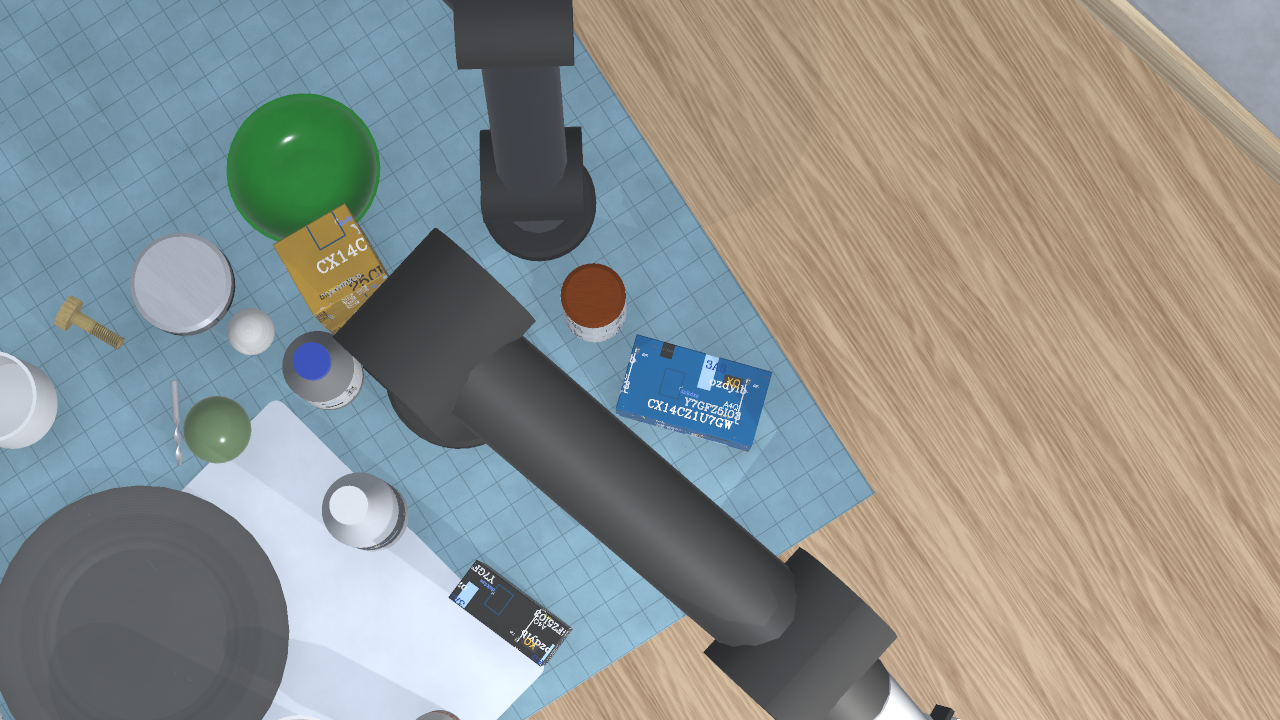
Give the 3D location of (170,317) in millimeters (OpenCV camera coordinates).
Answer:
(-394, -36, 2646)

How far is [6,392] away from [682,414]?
1.894ft

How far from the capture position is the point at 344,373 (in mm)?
2559

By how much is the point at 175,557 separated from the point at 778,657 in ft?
2.25

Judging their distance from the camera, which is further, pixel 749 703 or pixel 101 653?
pixel 749 703

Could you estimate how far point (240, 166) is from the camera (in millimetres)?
2662

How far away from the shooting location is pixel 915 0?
3.38 m

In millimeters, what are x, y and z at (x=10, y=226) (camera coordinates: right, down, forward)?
(-537, -114, 2687)

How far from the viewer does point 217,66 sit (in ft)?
8.86

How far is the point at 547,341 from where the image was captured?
268.0 centimetres

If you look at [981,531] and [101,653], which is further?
[981,531]

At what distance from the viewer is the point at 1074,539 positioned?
3331 mm

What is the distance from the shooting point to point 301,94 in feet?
8.68

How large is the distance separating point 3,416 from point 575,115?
1.800ft

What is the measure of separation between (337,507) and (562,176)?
31.2 cm

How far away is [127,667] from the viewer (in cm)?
265.0

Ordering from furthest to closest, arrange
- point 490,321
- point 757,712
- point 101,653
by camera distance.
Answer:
point 757,712 > point 101,653 > point 490,321
